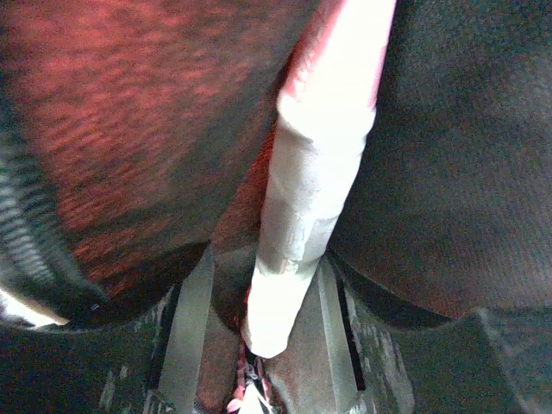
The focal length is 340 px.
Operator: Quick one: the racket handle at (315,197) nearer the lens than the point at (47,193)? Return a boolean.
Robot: false
